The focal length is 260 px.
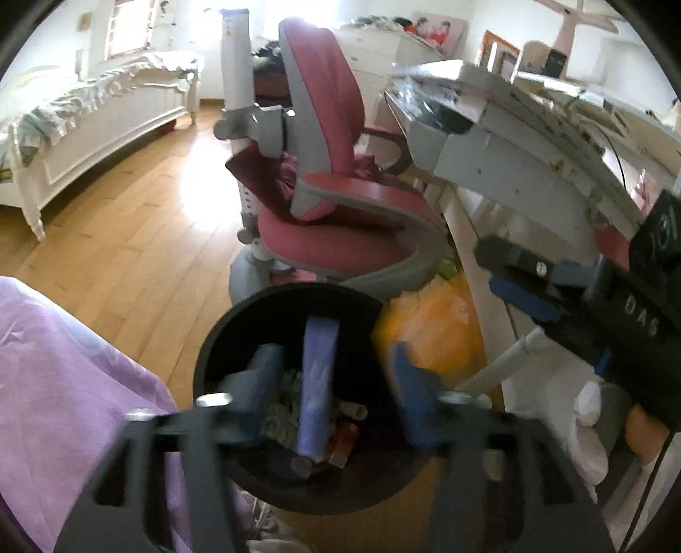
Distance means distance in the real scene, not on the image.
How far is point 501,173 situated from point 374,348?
0.305m

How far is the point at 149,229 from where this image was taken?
0.949m

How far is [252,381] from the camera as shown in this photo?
82 millimetres

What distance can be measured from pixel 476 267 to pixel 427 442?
894 mm

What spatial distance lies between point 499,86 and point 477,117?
5.8cm

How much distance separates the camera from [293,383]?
1.513 feet

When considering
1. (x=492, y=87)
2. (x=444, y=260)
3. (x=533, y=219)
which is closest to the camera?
(x=492, y=87)

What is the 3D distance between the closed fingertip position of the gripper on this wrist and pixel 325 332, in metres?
0.024

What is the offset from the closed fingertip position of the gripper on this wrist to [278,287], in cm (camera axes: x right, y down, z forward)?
(-7.0, -2.9, 19.5)

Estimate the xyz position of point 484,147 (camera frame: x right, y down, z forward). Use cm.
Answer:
(17.4, -15.7, 23.7)

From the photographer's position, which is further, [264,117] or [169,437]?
[264,117]

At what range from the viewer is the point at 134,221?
95.6 cm

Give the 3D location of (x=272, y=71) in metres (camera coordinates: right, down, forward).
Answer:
(-0.557, -1.910, 1.742)

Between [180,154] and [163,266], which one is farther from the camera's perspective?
[180,154]

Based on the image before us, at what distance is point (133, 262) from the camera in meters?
0.818

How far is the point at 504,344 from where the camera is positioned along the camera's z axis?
56.9 centimetres

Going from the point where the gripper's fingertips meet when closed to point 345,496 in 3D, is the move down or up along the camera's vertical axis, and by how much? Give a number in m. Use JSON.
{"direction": "down", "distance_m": 0.166}

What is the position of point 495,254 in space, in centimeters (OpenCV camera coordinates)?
(8.0, -1.4, 11.2)

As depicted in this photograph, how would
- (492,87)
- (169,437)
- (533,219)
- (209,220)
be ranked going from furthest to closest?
(209,220)
(533,219)
(492,87)
(169,437)

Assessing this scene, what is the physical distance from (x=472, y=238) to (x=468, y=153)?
0.721 meters

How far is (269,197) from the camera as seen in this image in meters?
0.471

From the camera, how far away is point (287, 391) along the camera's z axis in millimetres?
456

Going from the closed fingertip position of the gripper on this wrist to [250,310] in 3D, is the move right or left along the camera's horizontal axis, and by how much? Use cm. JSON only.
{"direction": "left", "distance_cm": 10.1}

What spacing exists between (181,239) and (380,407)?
99.0 cm

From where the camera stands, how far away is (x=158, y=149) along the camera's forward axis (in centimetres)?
146.4

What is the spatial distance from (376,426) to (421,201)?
14.37 inches

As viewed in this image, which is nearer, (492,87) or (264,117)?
(492,87)
